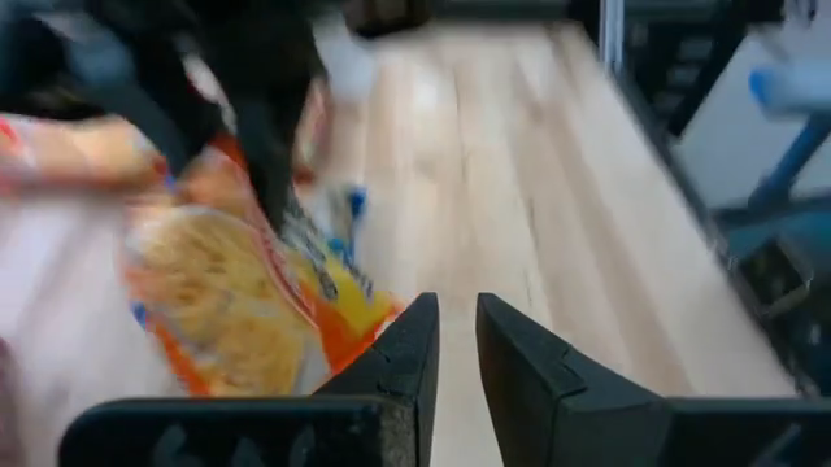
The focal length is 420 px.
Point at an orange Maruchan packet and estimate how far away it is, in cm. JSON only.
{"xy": [266, 313], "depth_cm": 16.0}
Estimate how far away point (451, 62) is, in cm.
49.4
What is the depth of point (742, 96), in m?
0.61
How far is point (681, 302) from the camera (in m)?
0.30
